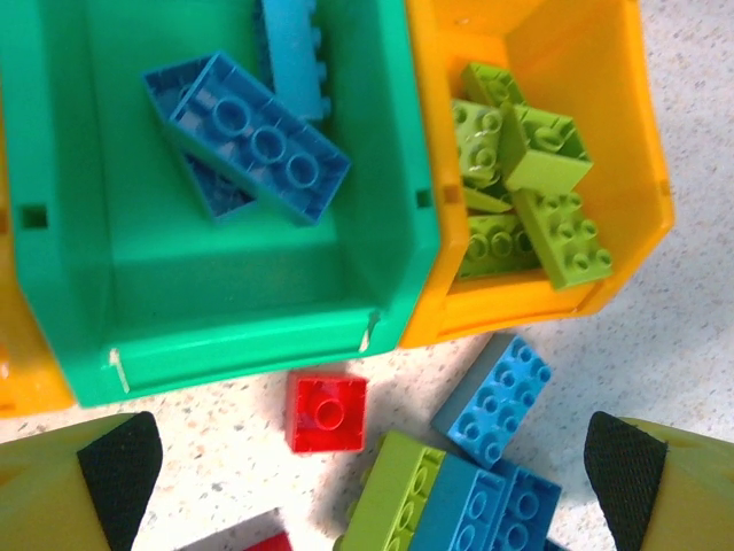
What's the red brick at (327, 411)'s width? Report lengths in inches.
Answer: 1.4 in
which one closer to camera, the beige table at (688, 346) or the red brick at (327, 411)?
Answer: The red brick
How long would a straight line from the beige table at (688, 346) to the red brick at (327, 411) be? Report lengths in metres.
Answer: 0.263 m
